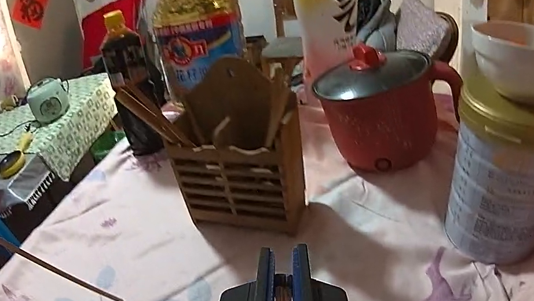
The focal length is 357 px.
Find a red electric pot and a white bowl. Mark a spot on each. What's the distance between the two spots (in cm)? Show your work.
Red electric pot: pixel (379, 108), depth ≈ 41.3 cm
White bowl: pixel (525, 60), depth ≈ 22.9 cm
Difference across the image ≈ 8.1 cm
Depth difference = 41.3 - 22.9 = 18.4 cm
Distance = √(difference across the image² + depth difference²) = √(8.1² + 18.4²) = 20.1 cm
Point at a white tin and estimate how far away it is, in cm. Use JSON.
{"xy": [503, 172], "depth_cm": 27.9}
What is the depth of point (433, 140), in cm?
46.0
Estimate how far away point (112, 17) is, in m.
0.512
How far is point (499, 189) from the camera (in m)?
0.290
